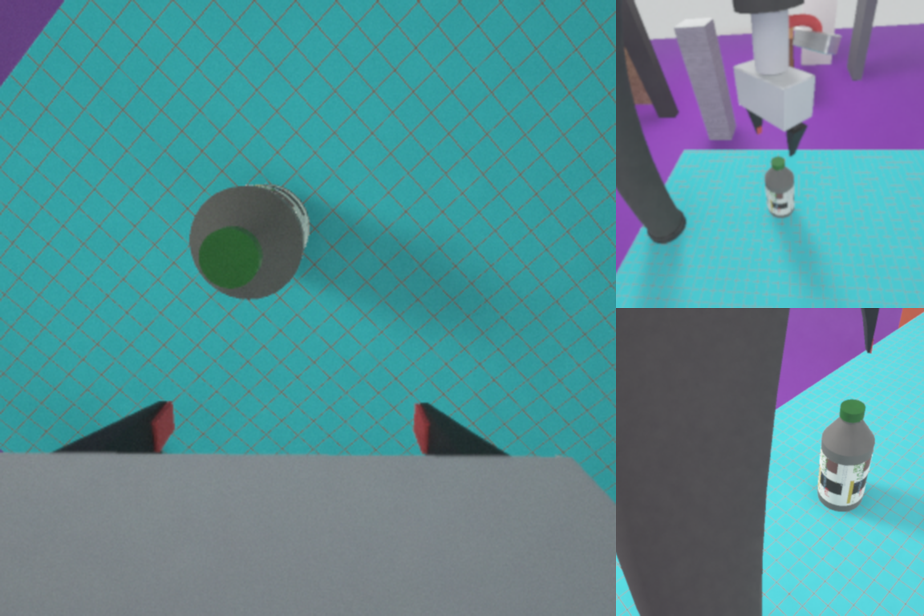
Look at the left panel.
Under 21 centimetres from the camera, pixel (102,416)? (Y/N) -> N
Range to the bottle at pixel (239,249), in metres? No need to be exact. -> Close to 0.22 metres.
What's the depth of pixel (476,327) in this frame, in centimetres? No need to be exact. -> It's about 40 centimetres away.
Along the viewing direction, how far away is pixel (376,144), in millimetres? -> Looks like 361 millimetres.
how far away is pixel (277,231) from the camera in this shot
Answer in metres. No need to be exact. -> About 0.25 metres from the camera.
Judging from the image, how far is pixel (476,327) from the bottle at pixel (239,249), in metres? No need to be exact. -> 0.26 metres
